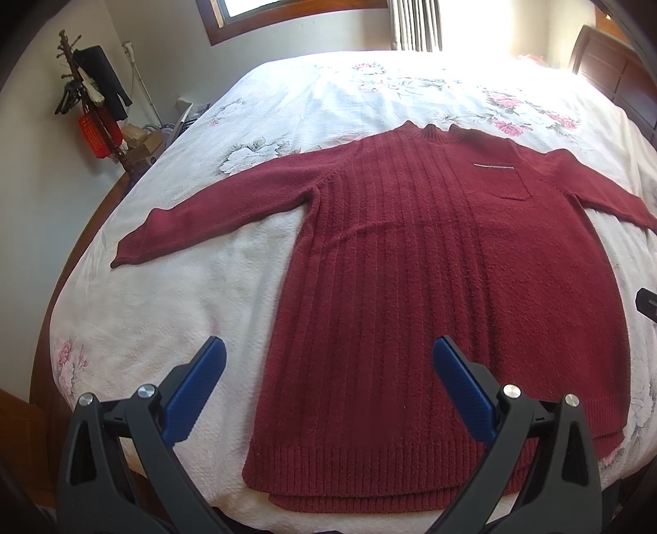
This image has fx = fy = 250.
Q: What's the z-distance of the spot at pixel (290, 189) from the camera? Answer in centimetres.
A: about 36.1 cm
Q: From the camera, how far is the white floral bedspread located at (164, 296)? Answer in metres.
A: about 0.299 m
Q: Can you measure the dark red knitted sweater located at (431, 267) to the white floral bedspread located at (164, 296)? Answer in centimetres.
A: about 34.9 cm
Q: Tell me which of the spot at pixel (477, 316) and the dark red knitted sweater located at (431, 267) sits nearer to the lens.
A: the spot at pixel (477, 316)
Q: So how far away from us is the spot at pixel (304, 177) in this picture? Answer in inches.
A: about 14.4 in
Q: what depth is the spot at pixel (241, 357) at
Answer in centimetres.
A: about 23.9 cm
